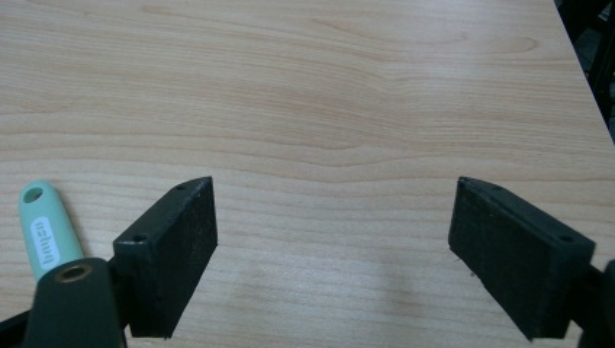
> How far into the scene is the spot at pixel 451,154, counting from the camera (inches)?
6.2 inches
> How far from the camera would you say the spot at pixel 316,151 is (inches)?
6.2 inches
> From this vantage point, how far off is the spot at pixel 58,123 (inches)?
6.5 inches
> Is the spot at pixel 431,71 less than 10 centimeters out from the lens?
no
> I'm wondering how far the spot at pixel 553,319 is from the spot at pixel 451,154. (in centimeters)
10.1 centimeters
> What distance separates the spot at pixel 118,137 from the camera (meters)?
0.162 meters
